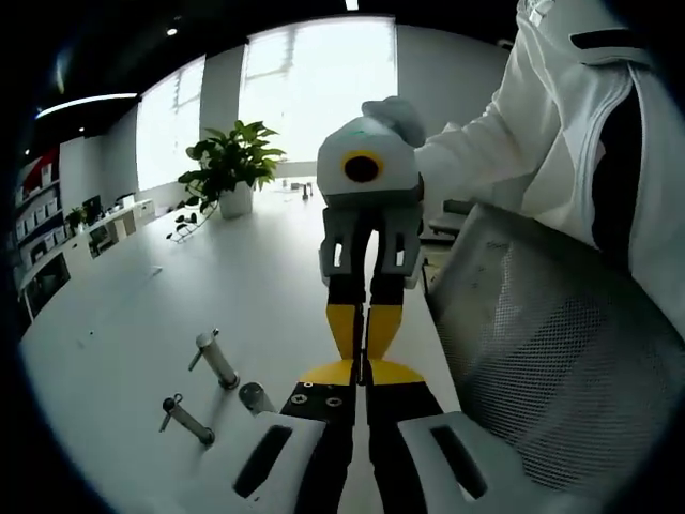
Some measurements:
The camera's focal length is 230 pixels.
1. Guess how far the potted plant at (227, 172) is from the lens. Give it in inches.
24.9 in.
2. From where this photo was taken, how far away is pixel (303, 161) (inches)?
87.3 in.
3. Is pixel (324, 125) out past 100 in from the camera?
Nope.
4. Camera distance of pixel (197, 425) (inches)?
4.5 in.
